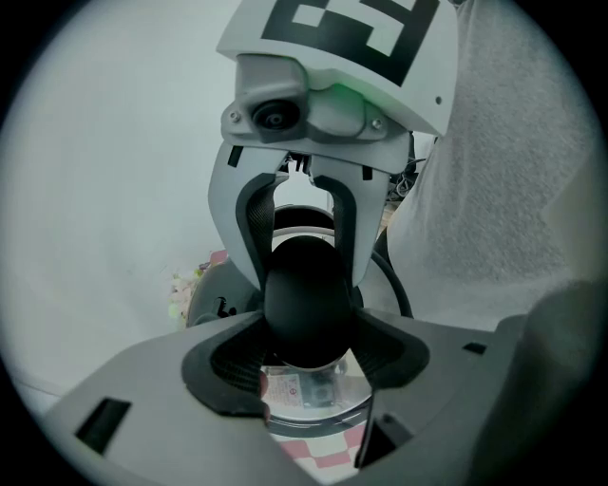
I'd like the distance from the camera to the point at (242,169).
Approx. 88 mm
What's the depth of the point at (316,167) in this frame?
Approx. 90 mm
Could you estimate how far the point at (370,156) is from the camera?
Approx. 83 mm
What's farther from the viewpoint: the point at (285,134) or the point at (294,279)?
The point at (294,279)
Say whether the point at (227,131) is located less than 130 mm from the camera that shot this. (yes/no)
Yes
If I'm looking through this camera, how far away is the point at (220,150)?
Approx. 84 mm
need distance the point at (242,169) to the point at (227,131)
Approx. 27 mm
